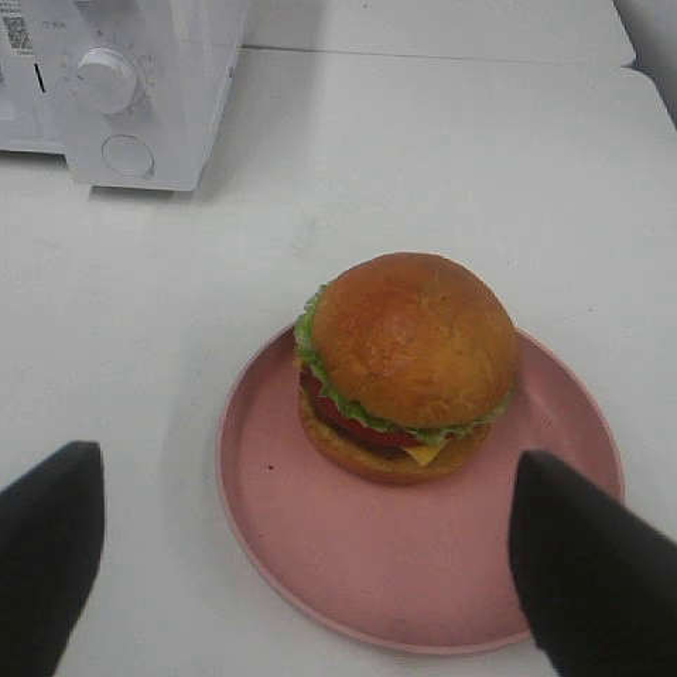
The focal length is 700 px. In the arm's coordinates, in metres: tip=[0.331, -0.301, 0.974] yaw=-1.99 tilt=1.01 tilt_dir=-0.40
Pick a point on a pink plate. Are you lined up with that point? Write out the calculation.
Pink plate: pixel (402, 567)
Spot straight below the gripper: below the image
Error right in the image ≈ 0.042 m
Error up in the image ≈ 0.060 m
Image right, in the arm's axes = (cos(yaw), sin(yaw)) = (cos(-1.99), sin(-1.99)) = (-0.407, -0.913)
Image up, in the arm's axes = (-sin(yaw), cos(yaw)) = (0.913, -0.407)
Move = error right * image right + error up * image up = 0.042 * (-0.407, -0.913) + 0.060 * (0.913, -0.407) = (0.038, -0.063) m
New position = tip + move = (0.331, -0.301) + (0.038, -0.063) = (0.369, -0.364) m
Length of the move = sqrt(0.038^2 + (-0.063)^2) = 0.074 m
Lined up (within 0.02 m)? 0.074 >= 0.02, so no
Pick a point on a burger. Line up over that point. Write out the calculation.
Burger: pixel (407, 345)
Spot straight below the gripper: below the image
Error right in the image ≈ 0.044 m
Error up in the image ≈ 0.138 m
Image right, in the arm's axes = (cos(yaw), sin(yaw)) = (cos(-1.99), sin(-1.99)) = (-0.407, -0.913)
Image up, in the arm's axes = (-sin(yaw), cos(yaw)) = (0.913, -0.407)
Move = error right * image right + error up * image up = 0.044 * (-0.407, -0.913) + 0.138 * (0.913, -0.407) = (0.108, -0.096) m
New position = tip + move = (0.331, -0.301) + (0.108, -0.096) = (0.439, -0.397) m
Length of the move = sqrt(0.108^2 + (-0.096)^2) = 0.144 m
Lined up already (within 0.02 m)? 0.144 >= 0.02, so no
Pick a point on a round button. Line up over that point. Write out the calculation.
Round button: pixel (127, 157)
Spot straight below the gripper: below the image
Error right in the image ≈ -0.131 m
Error up in the image ≈ 0.341 m
Image right, in the arm's axes = (cos(yaw), sin(yaw)) = (cos(-1.99), sin(-1.99)) = (-0.407, -0.913)
Image up, in the arm's axes = (-sin(yaw), cos(yaw)) = (0.913, -0.407)
Move = error right * image right + error up * image up = -0.131 * (-0.407, -0.913) + 0.341 * (0.913, -0.407) = (0.365, -0.019) m
New position = tip + move = (0.331, -0.301) + (0.365, -0.019) = (0.696, -0.320) m
Length of the move = sqrt(0.365^2 + (-0.019)^2) = 0.365 m
Lined up already (within 0.02 m)? 0.365 >= 0.02, so no
